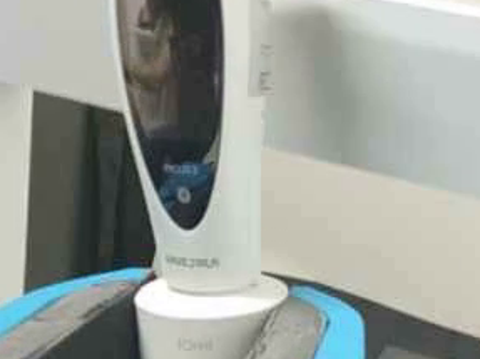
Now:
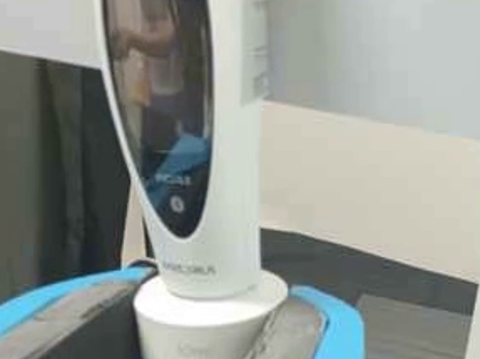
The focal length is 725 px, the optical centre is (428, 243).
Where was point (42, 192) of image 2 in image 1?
[80, 229]
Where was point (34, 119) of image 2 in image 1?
[80, 159]
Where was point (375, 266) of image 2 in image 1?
[396, 319]
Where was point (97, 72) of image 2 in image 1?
hidden
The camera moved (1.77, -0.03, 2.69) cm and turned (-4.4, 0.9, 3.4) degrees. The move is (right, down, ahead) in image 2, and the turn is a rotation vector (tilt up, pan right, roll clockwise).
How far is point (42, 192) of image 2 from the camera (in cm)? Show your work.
In image 1: (80, 229)
Lens distortion: too large to triangulate
Depth ~ 113.3 cm
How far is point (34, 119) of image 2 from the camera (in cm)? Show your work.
In image 1: (80, 159)
Lens distortion: too large to triangulate
Depth ~ 108.4 cm
